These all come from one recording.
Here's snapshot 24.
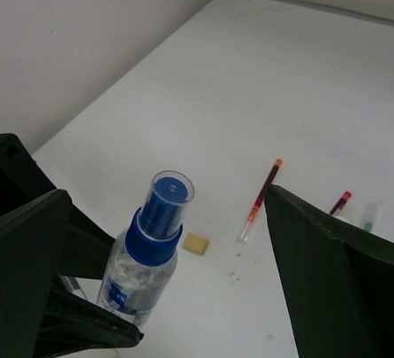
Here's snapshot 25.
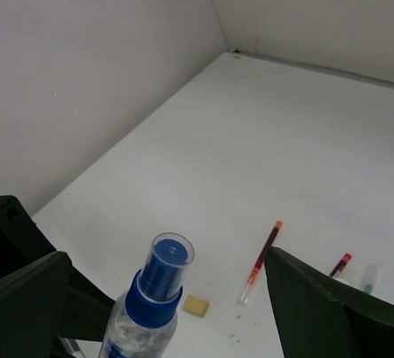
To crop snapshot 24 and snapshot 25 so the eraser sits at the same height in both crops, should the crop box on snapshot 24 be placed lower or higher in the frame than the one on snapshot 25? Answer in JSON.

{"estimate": "higher"}

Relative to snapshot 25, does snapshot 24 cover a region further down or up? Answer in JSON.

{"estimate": "down"}

